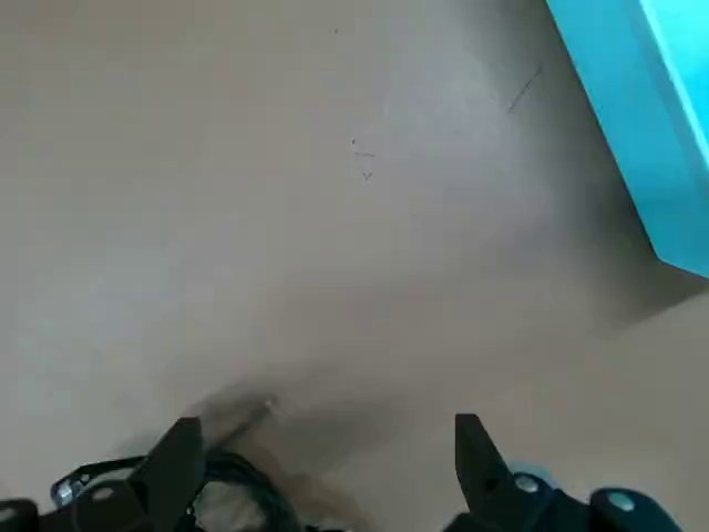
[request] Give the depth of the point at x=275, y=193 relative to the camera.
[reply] 340 mm
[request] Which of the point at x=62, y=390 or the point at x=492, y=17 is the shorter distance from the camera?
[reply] the point at x=492, y=17
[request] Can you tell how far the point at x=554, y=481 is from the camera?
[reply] 353 mm
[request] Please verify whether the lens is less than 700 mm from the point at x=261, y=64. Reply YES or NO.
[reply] YES
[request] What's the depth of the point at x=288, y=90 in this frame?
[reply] 328 mm
